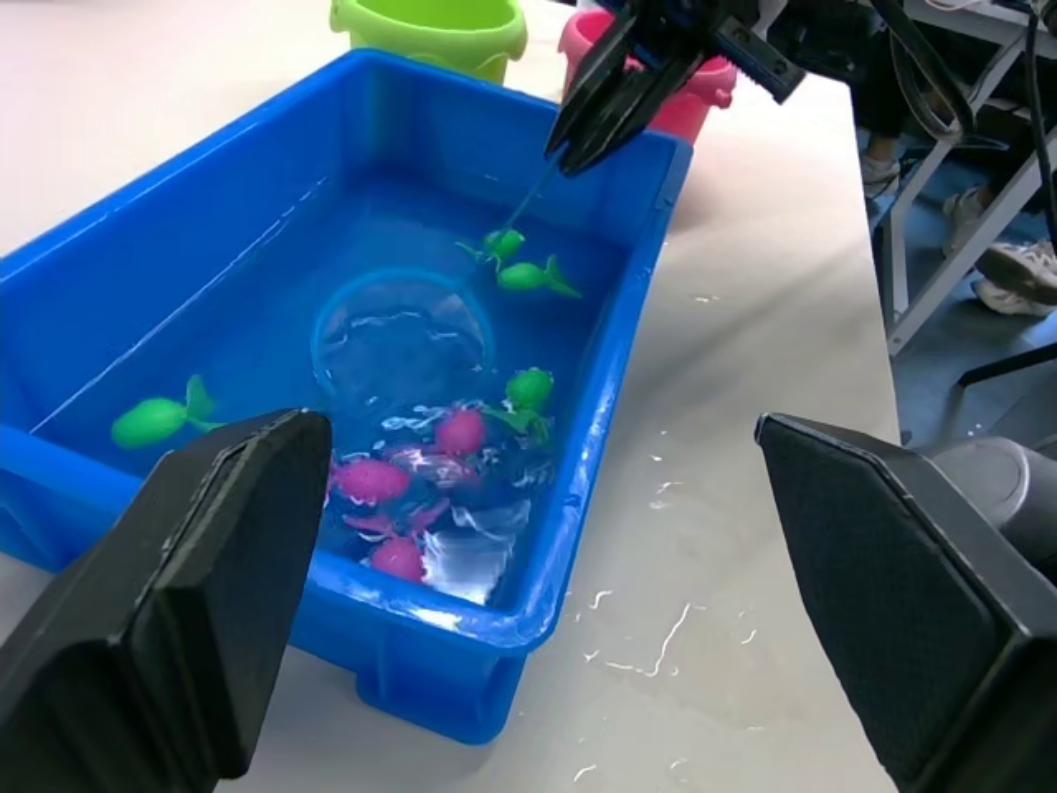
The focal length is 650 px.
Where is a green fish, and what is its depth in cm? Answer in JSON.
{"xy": [156, 420], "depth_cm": 22.3}
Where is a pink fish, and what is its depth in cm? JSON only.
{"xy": [365, 479], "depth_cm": 23.2}
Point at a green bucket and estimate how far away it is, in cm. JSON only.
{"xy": [471, 37], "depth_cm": 38.5}
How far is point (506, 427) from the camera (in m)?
0.263
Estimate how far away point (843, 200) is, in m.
0.529
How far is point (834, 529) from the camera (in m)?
0.079
